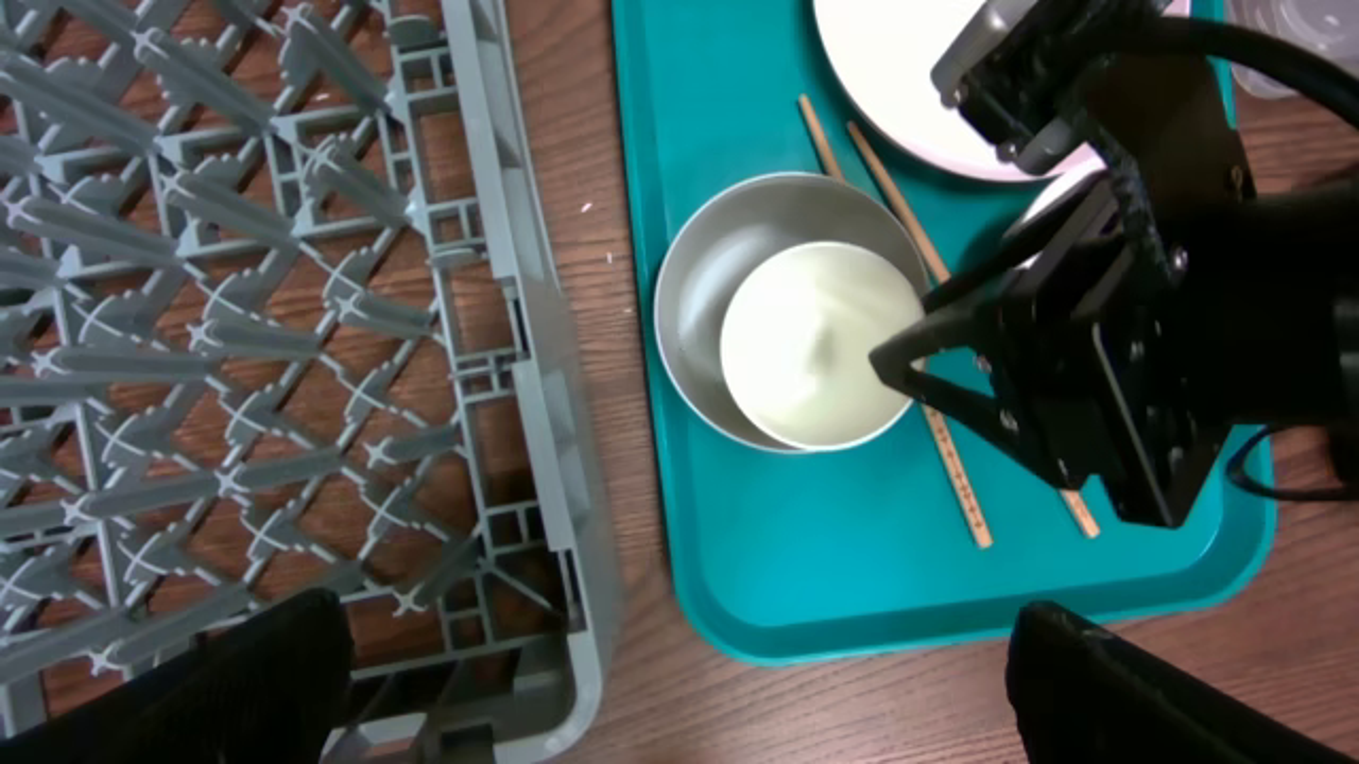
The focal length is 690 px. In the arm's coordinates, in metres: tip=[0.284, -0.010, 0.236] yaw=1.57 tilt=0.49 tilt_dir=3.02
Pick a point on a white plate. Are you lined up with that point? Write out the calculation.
White plate: at (884, 35)
Spot straight below the gripper: (647, 466)
Error right in the picture ≈ 0.115 m
Error up in the picture ≈ 0.212 m
Picture right, in the arm's axes = (cos(yaw), sin(yaw)) = (cos(1.57), sin(1.57)) = (0.001, 1.000)
Picture up, in the arm's axes = (-sin(yaw), cos(yaw)) = (-1.000, 0.001)
Move = error right × picture right + error up × picture up = 0.115 × (0.001, 1.000) + 0.212 × (-1.000, 0.001) = (-0.212, 0.115) m
New position = tip + move = (0.284, -0.010) + (-0.212, 0.115) = (0.072, 0.105) m
Length of the move = √((-0.212)² + 0.115²) = 0.241 m
Lined up (within 0.02 m)? 0.241 ≥ 0.02, so no
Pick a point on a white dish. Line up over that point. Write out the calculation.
White dish: at (822, 304)
Spot straight below the gripper: (647, 466)
Error right in the picture ≈ 0.063 m
Error up in the picture ≈ 0.067 m
Picture right, in the arm's axes = (cos(yaw), sin(yaw)) = (cos(1.57), sin(1.57)) = (0.001, 1.000)
Picture up, in the arm's axes = (-sin(yaw), cos(yaw)) = (-1.000, 0.001)
Move = error right × picture right + error up × picture up = 0.063 × (0.001, 1.000) + 0.067 × (-1.000, 0.001) = (-0.067, 0.063) m
New position = tip + move = (0.284, -0.010) + (-0.067, 0.063) = (0.217, 0.053) m
Length of the move = √((-0.067)² + 0.063²) = 0.092 m
Already lined up (within 0.02 m)? 0.092 ≥ 0.02, so no
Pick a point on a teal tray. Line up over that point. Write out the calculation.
Teal tray: at (833, 569)
Spot straight below the gripper: (647, 466)
Error right in the picture ≈ 0.092 m
Error up in the picture ≈ -0.052 m
Picture right, in the arm's axes = (cos(yaw), sin(yaw)) = (cos(1.57), sin(1.57)) = (0.001, 1.000)
Picture up, in the arm's axes = (-sin(yaw), cos(yaw)) = (-1.000, 0.001)
Move = error right × picture right + error up × picture up = 0.092 × (0.001, 1.000) + (-0.052) × (-1.000, 0.001) = (0.052, 0.092) m
New position = tip + move = (0.284, -0.010) + (0.052, 0.092) = (0.336, 0.082) m
Length of the move = √(0.052² + 0.092²) = 0.106 m
Already lined up (within 0.02 m)? 0.106 ≥ 0.02, so no
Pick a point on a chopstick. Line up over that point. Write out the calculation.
Chopstick: at (965, 489)
Spot straight below the gripper: (647, 466)
Error right in the picture ≈ 0.157 m
Error up in the picture ≈ -0.012 m
Picture right, in the arm's axes = (cos(yaw), sin(yaw)) = (cos(1.57), sin(1.57)) = (0.001, 1.000)
Picture up, in the arm's axes = (-sin(yaw), cos(yaw)) = (-1.000, 0.001)
Move = error right × picture right + error up × picture up = 0.157 × (0.001, 1.000) + (-0.012) × (-1.000, 0.001) = (0.012, 0.157) m
New position = tip + move = (0.284, -0.010) + (0.012, 0.157) = (0.296, 0.147) m
Length of the move = √(0.012² + 0.157²) = 0.157 m
Already lined up (within 0.02 m)? 0.157 ≥ 0.02, so no
